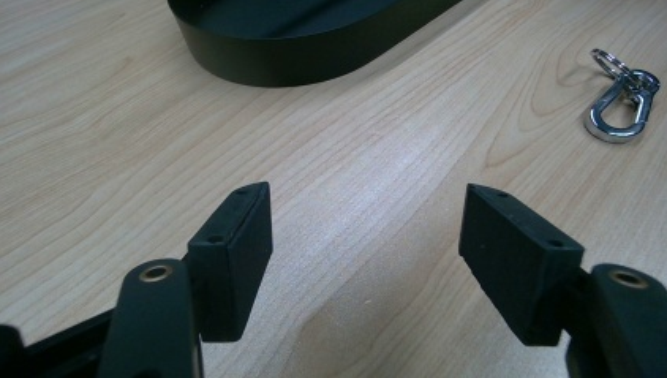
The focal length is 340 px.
Checking: how far is the spot at pixel 473,242 from the spot at pixel 535,125?
A. 0.109 m B. 0.177 m
A.
Checking: how far is the spot at pixel 370,196 from the spot at pixel 203,84?
A. 0.089 m B. 0.045 m C. 0.126 m D. 0.063 m
C.
Checking: how far is the spot at pixel 152,57 from the spot at pixel 290,22?
A. 0.066 m B. 0.134 m C. 0.046 m D. 0.094 m
D.
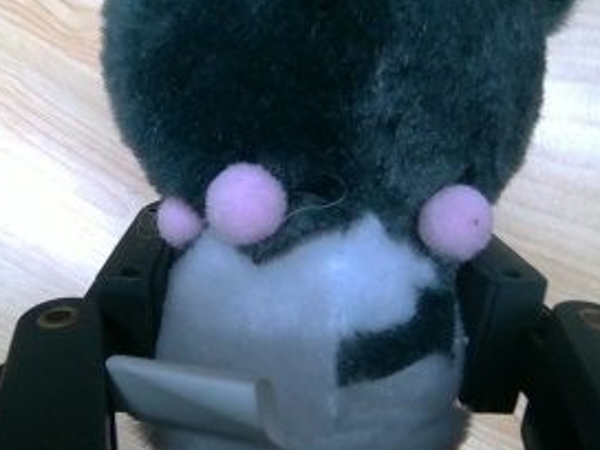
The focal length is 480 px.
Checking: how far is the spot at pixel 334,78 from the spot at pixel 495,38?
A. 0.023 m B. 0.039 m
A.
Checking: how far is the spot at pixel 294,276 from the spot at pixel 58,367?
A. 0.033 m B. 0.063 m
A.
Checking: how far is the spot at pixel 376,221 from the spot at pixel 406,146?
0.012 m
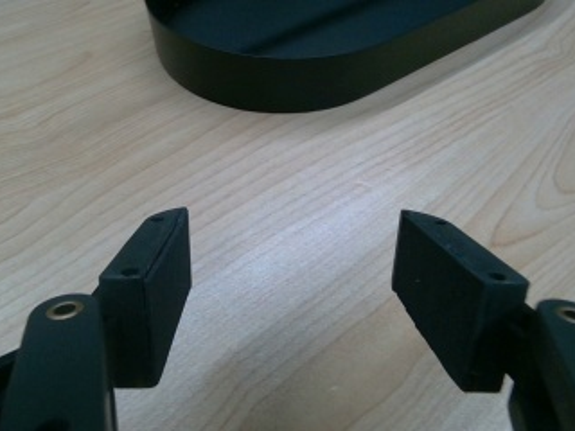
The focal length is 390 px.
Checking: how far is the spot at pixel 38,406 from the spot at pixel 56,232?
A. 0.314 m B. 0.120 m C. 0.507 m D. 0.194 m
B.
Checking: how far is the spot at pixel 265,153 from the spot at pixel 421,27?
A. 0.102 m B. 0.055 m
A.
Checking: how far is the spot at pixel 367,180 from the spot at pixel 308,83?
A. 0.036 m B. 0.054 m
B.
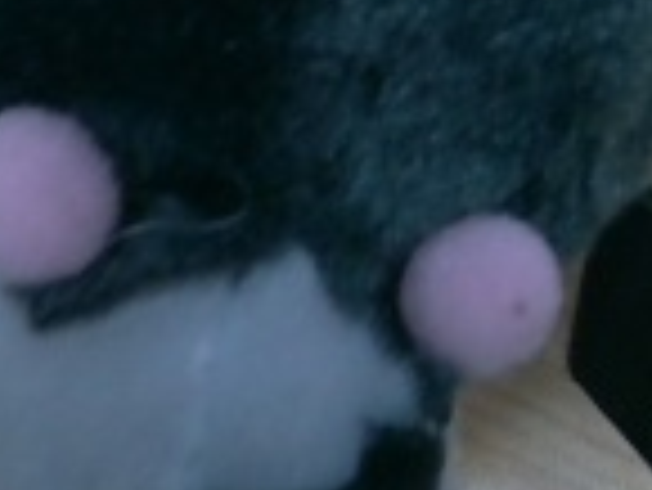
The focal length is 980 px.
Checking: how far is the spot at pixel 366,74 from the spot at pixel 406,325?
A. 0.016 m B. 0.034 m
A.
Checking: how far is the spot at pixel 47,186 from the spot at pixel 20,361?
0.011 m
Checking: how far is the spot at pixel 555,424 from the spot at pixel 227,262?
A. 0.069 m B. 0.144 m
A.
